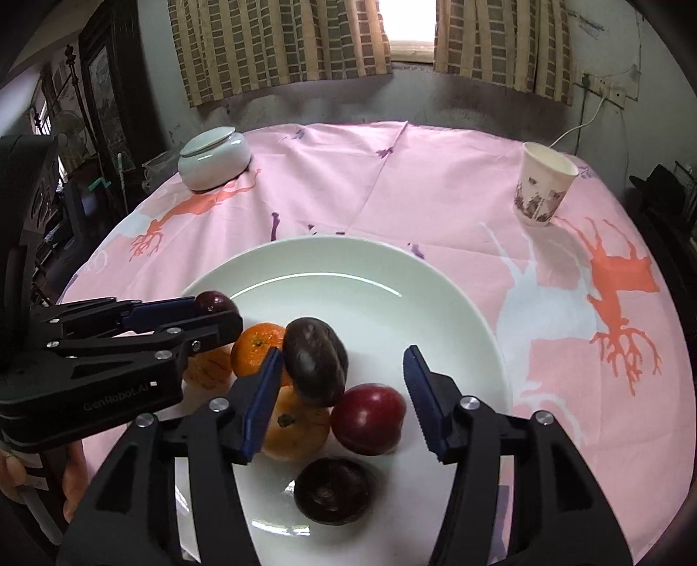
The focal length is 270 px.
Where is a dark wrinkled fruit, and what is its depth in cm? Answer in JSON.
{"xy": [316, 358], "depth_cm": 11.6}
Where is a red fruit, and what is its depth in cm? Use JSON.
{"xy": [369, 415], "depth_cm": 11.9}
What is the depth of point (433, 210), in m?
0.284
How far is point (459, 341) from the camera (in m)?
0.159
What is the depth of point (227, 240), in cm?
29.3
